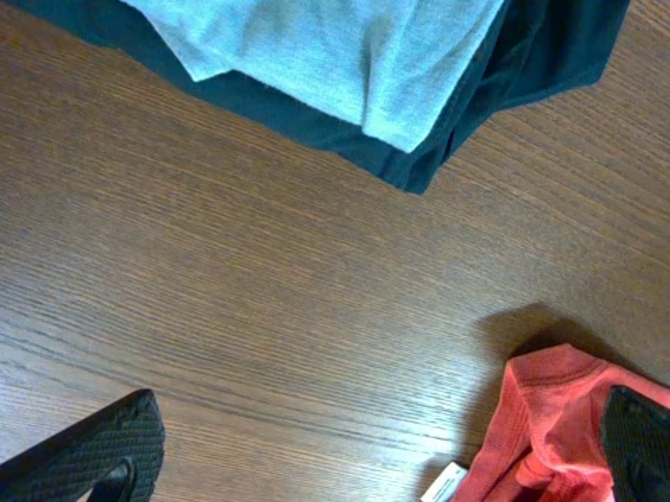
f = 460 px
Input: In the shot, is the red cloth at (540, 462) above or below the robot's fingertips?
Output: below
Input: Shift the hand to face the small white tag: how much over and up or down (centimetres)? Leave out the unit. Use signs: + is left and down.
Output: (-4.5, +17.6)
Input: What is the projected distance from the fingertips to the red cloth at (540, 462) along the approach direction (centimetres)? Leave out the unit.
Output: 10.2
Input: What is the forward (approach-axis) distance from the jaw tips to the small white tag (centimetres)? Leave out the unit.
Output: 12.2
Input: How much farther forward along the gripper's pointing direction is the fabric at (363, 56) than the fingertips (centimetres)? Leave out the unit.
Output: 7.9
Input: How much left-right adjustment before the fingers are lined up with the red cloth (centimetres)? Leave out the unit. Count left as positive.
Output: -8.6
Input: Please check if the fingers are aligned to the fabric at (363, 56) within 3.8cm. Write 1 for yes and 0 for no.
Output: 0
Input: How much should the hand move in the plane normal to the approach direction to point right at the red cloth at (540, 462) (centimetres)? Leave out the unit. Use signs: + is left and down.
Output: (-8.6, +14.2)
